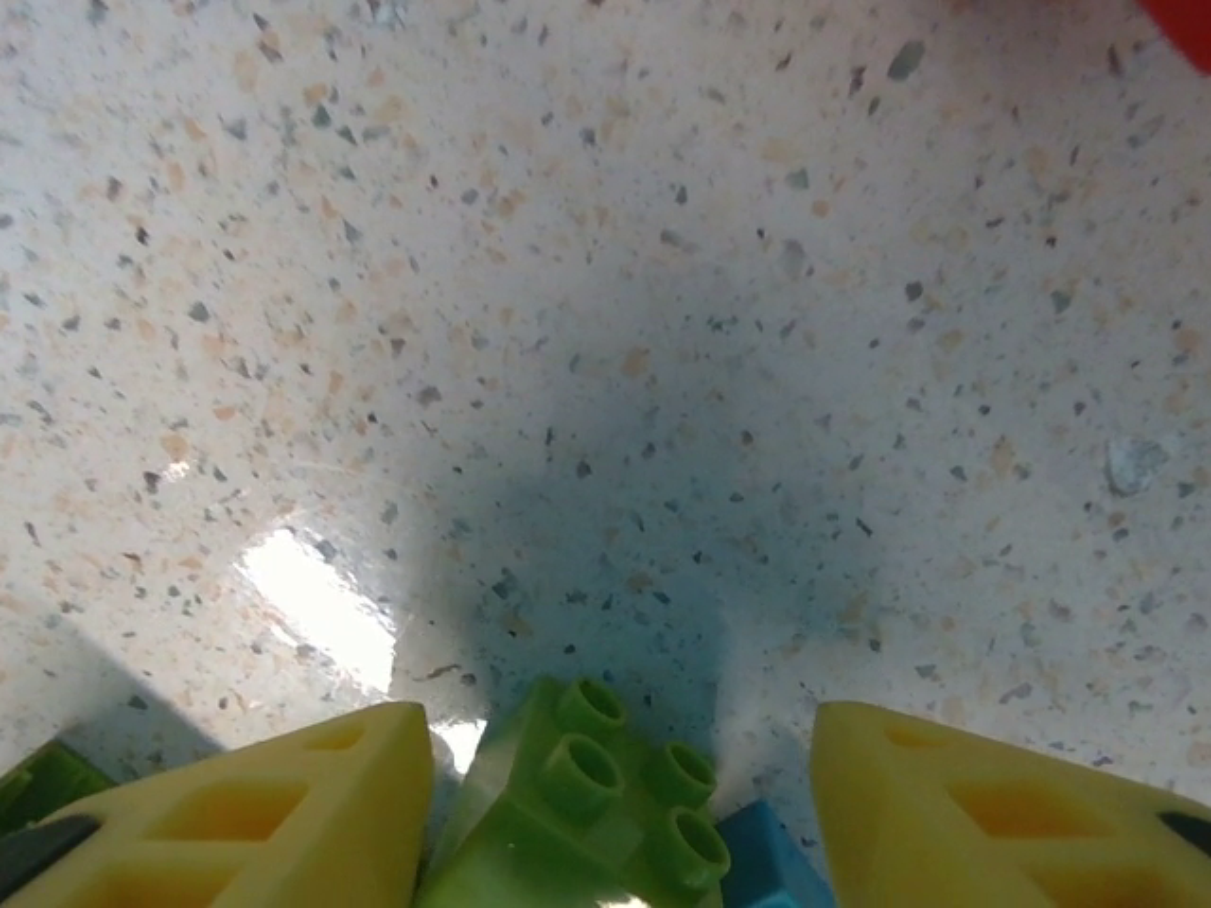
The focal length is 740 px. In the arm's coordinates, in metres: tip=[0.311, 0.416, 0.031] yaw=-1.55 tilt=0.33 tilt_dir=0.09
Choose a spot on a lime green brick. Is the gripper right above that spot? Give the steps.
Lime green brick: pixel (574, 814)
Spot straight below the gripper: (619, 736)
Gap right in the picture ≈ -0.005 m
Gap up in the picture ≈ -0.003 m
Picture right, in the arm's axes = (cos(yaw), sin(yaw)) = (cos(-1.55), sin(-1.55)) = (0.021, -1.000)
Picture up, in the arm's axes = (-sin(yaw), cos(yaw)) = (1.000, 0.021)
Move = gap right × picture right + gap up × picture up = -0.005 × (0.021, -1.000) + (-0.003) × (1.000, 0.021) = (-0.003, 0.005) m
Target = tip + move = (0.311, 0.416) + (-0.003, 0.005) = (0.308, 0.421) m
Length of the move = √((-0.003)² + 0.005²) = 0.006 m
Lined up (within 0.02 m)? 0.006 < 0.02, so yes
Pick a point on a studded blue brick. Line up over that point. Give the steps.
Studded blue brick: pixel (771, 874)
Spot straight below the gripper: (619, 736)
Gap right in the picture ≈ 0.021 m
Gap up in the picture ≈ -0.023 m
Picture right, in the arm's axes = (cos(yaw), sin(yaw)) = (cos(-1.55), sin(-1.55)) = (0.021, -1.000)
Picture up, in the arm's axes = (-sin(yaw), cos(yaw)) = (1.000, 0.021)
Move = gap right × picture right + gap up × picture up = 0.021 × (0.021, -1.000) + (-0.023) × (1.000, 0.021) = (-0.023, -0.021) m
Target = tip + move = (0.311, 0.416) + (-0.023, -0.021) = (0.288, 0.395) m
Length of the move = √((-0.023)² + (-0.021)²) = 0.031 m
Lined up before moving (within 0.02 m)? 0.031 ≥ 0.02, so no
